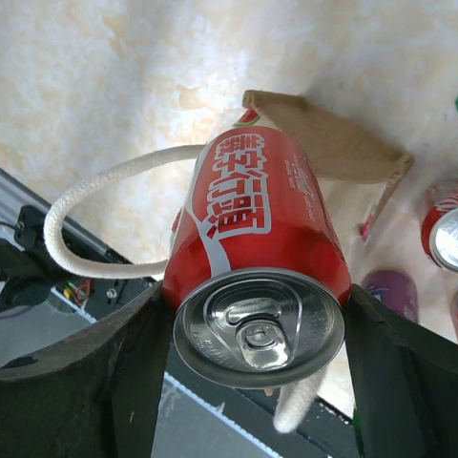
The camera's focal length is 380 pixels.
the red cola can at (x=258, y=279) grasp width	5.6 cm
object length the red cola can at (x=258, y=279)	10.7 cm
